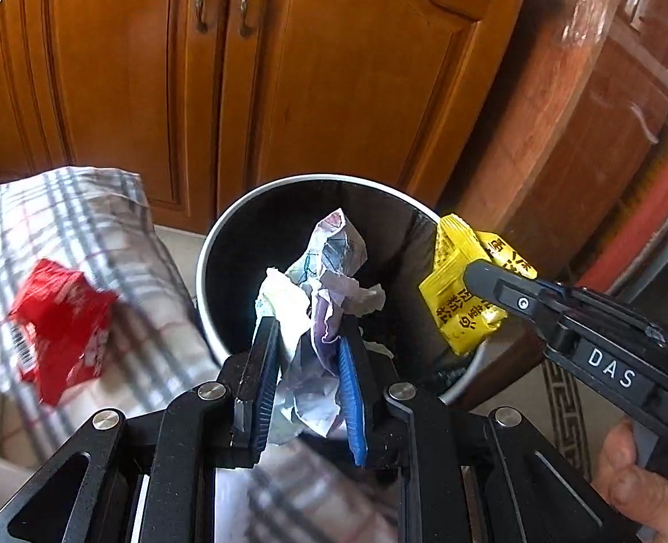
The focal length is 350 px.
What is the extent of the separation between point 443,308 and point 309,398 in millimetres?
99

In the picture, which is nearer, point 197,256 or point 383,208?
point 383,208

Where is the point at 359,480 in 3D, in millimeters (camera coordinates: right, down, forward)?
(17, 123, 182)

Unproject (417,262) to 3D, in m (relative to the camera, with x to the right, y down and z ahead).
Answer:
(0.075, -0.007, 0.314)

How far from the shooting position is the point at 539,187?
1.560ft

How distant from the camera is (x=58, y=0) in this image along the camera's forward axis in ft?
1.112

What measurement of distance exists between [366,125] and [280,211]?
370 millimetres

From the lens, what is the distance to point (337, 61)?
48.6cm

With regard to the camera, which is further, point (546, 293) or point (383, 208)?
point (383, 208)

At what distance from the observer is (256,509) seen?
5.66 inches

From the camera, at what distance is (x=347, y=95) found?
1.746 ft

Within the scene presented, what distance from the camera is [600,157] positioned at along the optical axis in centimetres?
34.3

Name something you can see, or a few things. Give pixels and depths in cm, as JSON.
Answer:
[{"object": "bin", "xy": [208, 273], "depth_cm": 20.9}]

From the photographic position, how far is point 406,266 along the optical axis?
32.4 cm

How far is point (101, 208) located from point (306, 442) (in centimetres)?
22.9

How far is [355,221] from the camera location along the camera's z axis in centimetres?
31.8

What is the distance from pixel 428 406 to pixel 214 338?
0.136 metres

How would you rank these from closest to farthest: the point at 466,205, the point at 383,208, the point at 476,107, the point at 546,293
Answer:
the point at 546,293
the point at 383,208
the point at 476,107
the point at 466,205
